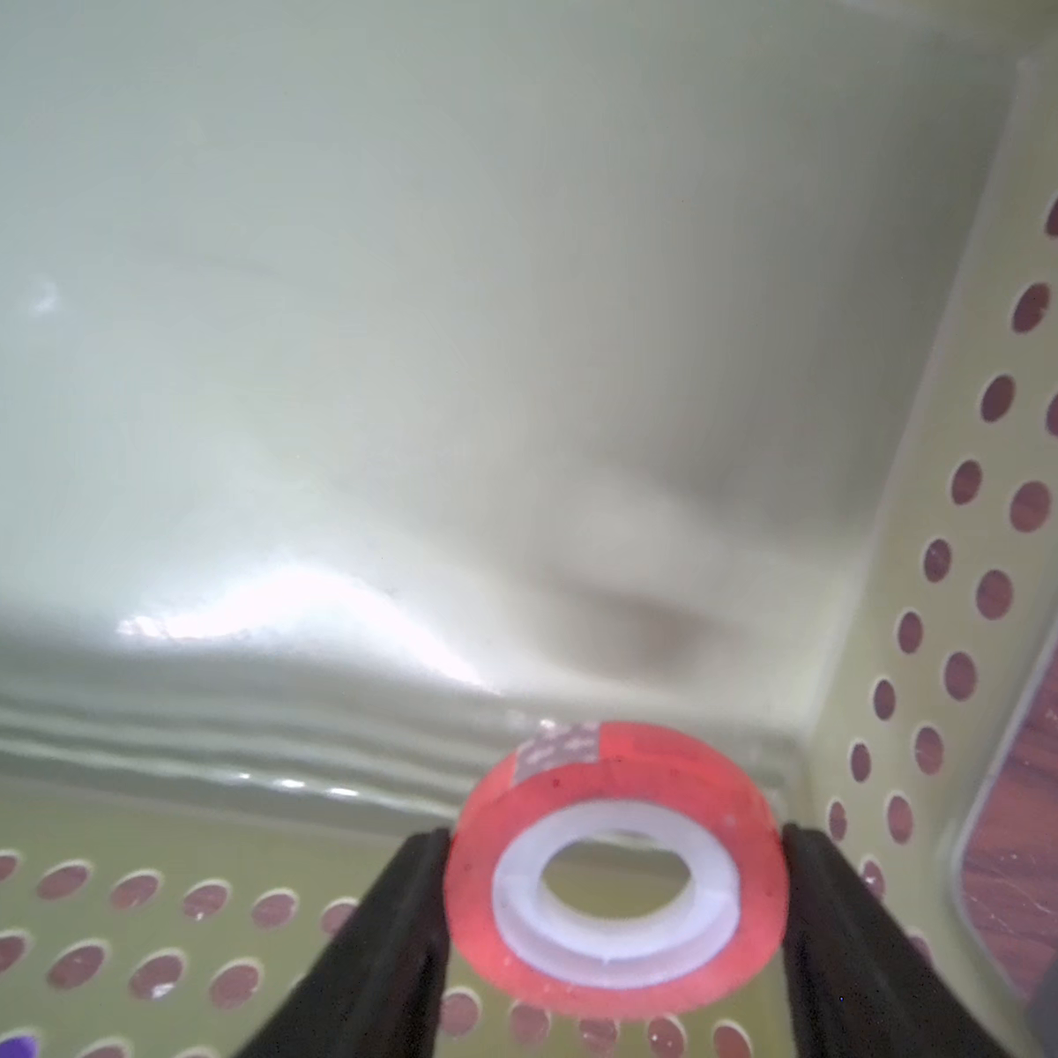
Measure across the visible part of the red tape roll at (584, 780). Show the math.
True size ≈ 5.0 cm
Edge pixels: (447, 871), (786, 871)
Size in pixels = 786 − 447 = 339 px
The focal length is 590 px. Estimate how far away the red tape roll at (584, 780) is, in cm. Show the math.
Distance from the camera = focal length × true size ÷ size in pixels = 590 × 5.0 ÷ 339 = 8.7 cm
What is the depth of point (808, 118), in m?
0.12
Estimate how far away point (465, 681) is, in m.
0.14
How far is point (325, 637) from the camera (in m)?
0.14
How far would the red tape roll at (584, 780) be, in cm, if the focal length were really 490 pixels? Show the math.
Distance from the camera = focal length × true size ÷ size in pixels = 490 × 5.0 ÷ 339 = 7.2 cm
